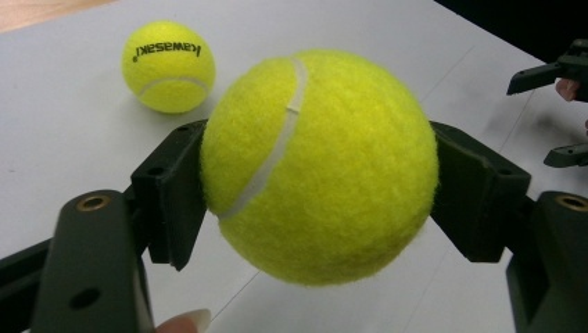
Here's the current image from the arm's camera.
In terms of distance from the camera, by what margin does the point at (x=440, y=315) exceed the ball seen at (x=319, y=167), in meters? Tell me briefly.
Around 0.146 m, I think.
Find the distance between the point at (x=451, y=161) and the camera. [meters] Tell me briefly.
Looks like 0.087 m.
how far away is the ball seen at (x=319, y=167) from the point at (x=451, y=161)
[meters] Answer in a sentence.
My estimate is 0.052 m.
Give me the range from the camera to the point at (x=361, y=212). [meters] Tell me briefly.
Looks like 0.058 m.
